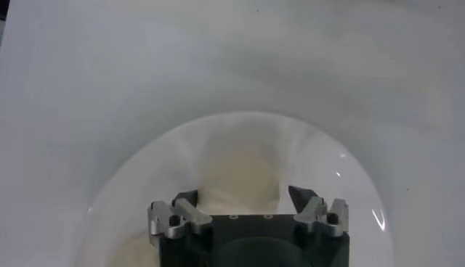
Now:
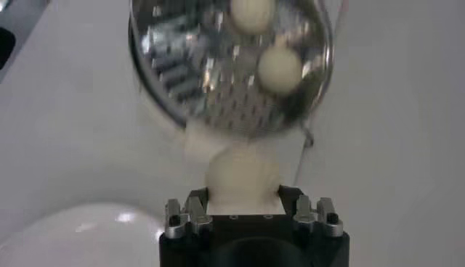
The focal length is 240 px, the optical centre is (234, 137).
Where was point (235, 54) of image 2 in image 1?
out of view
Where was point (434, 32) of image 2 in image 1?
out of view
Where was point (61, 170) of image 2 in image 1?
[157, 71]
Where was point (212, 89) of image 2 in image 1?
out of view
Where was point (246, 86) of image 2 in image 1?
out of view
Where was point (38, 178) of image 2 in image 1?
[126, 88]
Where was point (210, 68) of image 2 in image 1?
out of view
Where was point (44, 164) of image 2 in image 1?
[129, 62]
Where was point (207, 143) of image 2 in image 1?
out of view
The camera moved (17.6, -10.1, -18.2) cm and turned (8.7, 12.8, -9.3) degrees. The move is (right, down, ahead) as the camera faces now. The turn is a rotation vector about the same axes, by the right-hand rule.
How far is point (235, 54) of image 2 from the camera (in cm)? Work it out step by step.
Same point in image 1: out of view, so can't triangulate
Depth by eye ≈ 38.7 cm
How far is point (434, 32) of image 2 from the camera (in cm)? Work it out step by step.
Same point in image 1: out of view, so can't triangulate
Depth by eye ≈ 44.2 cm
